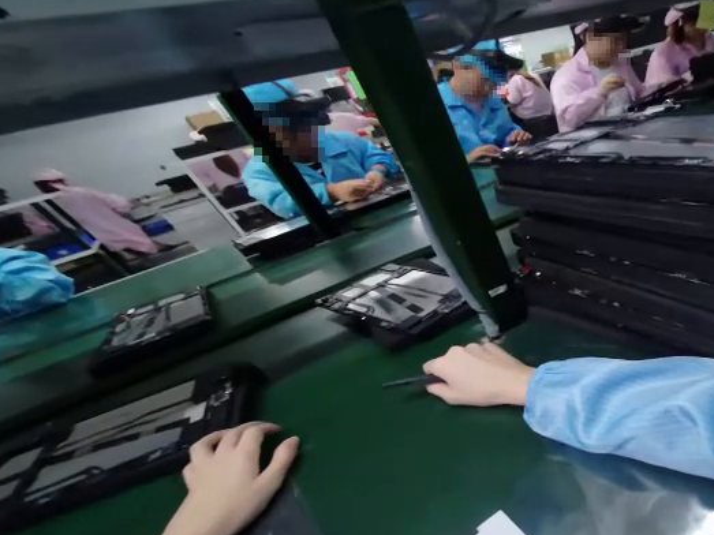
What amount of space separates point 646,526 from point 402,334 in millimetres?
353

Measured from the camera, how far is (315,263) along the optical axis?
1.083 m

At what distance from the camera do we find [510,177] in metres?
0.334

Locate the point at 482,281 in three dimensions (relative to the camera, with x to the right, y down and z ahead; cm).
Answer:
(12.2, 1.8, 41.2)

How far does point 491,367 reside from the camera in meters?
0.354

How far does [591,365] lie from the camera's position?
10.70 inches

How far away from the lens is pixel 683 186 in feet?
0.654

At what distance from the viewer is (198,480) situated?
0.393 m

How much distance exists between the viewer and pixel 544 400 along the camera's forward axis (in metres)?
0.272

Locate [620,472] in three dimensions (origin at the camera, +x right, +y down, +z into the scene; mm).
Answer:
(176, 191, 243)

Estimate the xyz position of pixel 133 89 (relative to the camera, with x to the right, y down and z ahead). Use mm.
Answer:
(-340, -389, 912)

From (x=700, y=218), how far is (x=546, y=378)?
0.595ft

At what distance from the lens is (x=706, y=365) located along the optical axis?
222mm

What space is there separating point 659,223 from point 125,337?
2.854 feet

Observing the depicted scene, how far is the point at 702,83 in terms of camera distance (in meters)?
1.421

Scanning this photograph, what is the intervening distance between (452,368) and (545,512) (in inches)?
6.51
